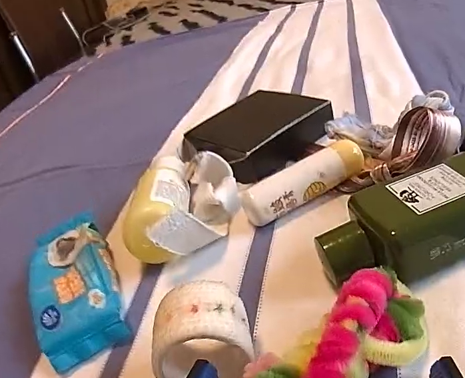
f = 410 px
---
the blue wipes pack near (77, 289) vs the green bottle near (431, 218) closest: The green bottle
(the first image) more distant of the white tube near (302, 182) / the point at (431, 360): The white tube near (302, 182)
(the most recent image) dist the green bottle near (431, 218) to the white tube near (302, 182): 0.08 meters
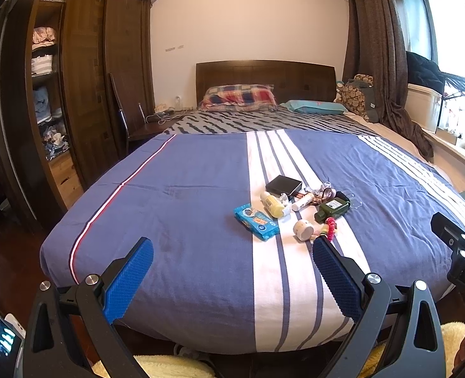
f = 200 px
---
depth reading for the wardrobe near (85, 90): 0.99 meters
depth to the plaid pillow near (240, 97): 1.53 meters
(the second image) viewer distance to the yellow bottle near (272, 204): 0.39 meters
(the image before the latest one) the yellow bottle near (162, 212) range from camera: 0.18 meters
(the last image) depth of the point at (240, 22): 1.49 meters
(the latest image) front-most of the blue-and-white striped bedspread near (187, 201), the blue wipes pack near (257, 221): The blue wipes pack
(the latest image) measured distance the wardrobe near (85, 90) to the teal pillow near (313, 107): 1.84 meters
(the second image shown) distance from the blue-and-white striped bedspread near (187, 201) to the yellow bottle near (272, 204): 0.21 meters
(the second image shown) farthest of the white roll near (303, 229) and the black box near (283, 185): The black box
